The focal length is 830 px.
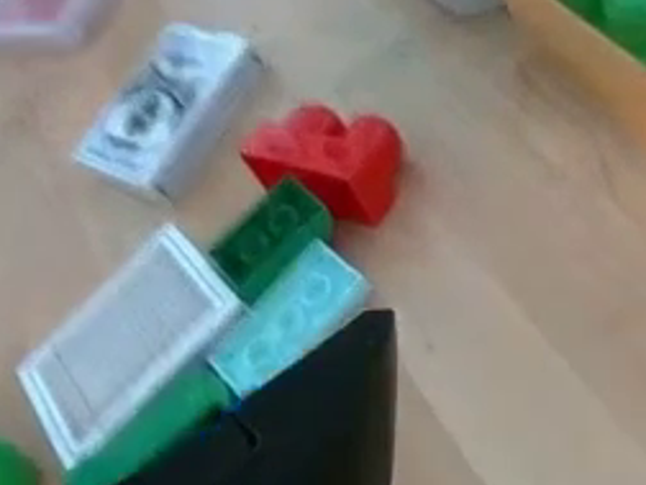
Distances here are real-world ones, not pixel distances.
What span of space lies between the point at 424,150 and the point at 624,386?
13.7 centimetres

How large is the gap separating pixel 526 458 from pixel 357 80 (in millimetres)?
202

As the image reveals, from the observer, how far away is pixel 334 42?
1.367 feet

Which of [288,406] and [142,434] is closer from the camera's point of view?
[288,406]

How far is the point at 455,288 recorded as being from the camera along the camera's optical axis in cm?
30.9

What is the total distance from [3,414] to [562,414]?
25.6 cm

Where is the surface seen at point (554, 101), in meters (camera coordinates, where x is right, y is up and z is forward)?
(0.096, 0.058, 0.329)

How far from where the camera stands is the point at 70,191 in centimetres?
46.0

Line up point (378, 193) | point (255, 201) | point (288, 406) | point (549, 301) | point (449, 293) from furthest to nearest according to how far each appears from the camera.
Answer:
1. point (255, 201)
2. point (378, 193)
3. point (449, 293)
4. point (549, 301)
5. point (288, 406)

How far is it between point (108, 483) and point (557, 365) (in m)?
0.166

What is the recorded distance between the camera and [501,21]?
0.367 metres

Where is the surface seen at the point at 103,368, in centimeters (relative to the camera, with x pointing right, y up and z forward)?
(-8.6, -5.0, 35.4)

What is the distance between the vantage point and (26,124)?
513 mm

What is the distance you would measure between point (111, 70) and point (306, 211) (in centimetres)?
21.5

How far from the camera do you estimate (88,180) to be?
0.456 metres

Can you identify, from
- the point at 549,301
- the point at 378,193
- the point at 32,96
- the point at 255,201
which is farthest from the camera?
the point at 32,96

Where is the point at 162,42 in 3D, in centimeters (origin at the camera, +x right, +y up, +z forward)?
(-8.3, 10.7, 45.3)

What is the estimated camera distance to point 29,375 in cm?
37.4

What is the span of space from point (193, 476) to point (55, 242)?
1.305 feet

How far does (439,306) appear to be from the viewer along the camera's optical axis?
30.9 cm

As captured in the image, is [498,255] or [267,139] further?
[267,139]

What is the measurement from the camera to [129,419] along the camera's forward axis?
0.332 metres

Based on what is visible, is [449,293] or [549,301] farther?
[449,293]
